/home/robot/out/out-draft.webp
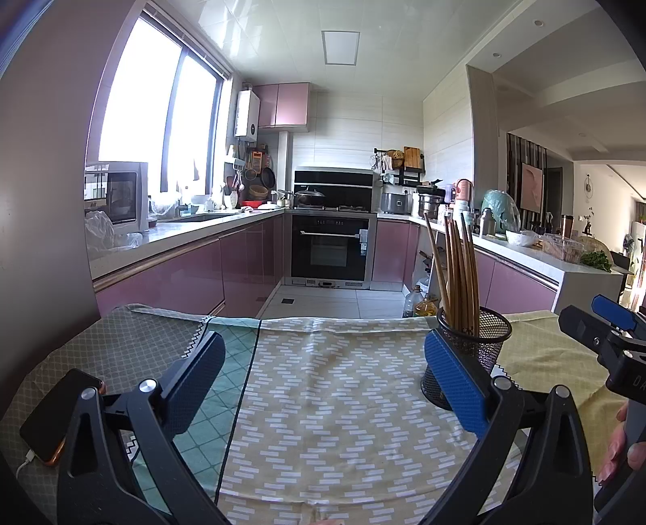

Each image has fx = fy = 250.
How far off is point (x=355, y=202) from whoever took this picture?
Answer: approximately 267 centimeters
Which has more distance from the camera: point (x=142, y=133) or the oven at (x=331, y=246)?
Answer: the oven at (x=331, y=246)
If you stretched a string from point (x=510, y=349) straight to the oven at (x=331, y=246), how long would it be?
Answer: approximately 216 centimeters
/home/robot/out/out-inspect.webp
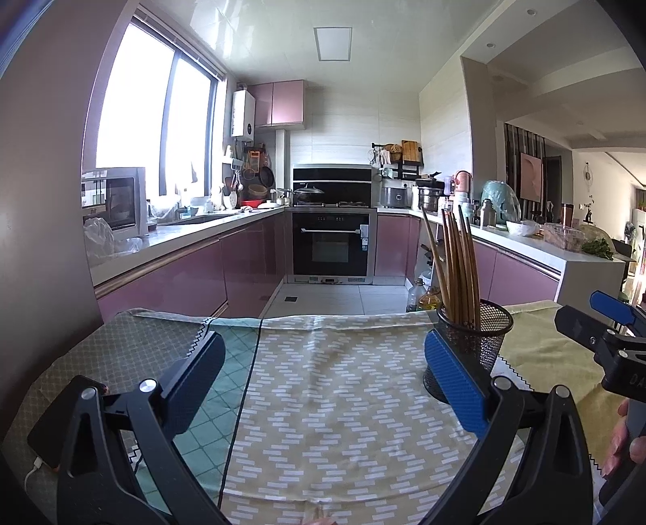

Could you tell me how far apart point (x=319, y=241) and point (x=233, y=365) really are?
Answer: approximately 218 centimeters
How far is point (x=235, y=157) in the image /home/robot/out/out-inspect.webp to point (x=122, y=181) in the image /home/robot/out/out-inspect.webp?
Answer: approximately 186 centimeters
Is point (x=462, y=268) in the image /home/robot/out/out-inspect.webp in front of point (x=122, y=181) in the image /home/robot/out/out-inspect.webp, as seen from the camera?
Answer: yep
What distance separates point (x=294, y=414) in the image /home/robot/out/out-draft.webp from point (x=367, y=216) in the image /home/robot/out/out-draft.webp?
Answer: approximately 223 centimeters
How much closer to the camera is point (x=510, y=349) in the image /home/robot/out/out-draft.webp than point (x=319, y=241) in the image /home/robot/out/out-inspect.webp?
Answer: 213 centimeters
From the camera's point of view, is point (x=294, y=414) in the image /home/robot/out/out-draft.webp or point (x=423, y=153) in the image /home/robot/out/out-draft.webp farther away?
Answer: point (x=423, y=153) in the image /home/robot/out/out-draft.webp
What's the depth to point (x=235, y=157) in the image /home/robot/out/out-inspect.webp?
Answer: approximately 223 centimeters
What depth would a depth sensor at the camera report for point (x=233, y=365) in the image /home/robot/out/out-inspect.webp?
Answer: approximately 28 centimeters
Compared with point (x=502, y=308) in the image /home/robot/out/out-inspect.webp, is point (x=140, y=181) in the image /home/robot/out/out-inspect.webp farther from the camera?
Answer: yep
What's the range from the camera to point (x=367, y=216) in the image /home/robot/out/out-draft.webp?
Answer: approximately 233 centimeters
